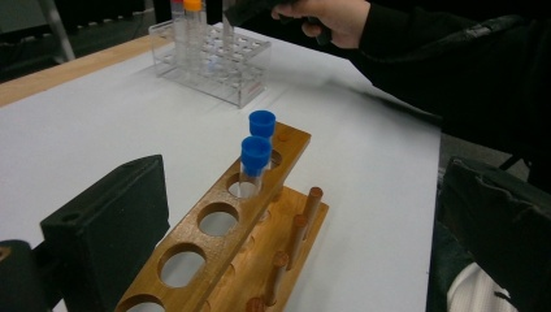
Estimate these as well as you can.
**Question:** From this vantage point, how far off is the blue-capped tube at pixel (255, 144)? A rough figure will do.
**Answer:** 16 centimeters

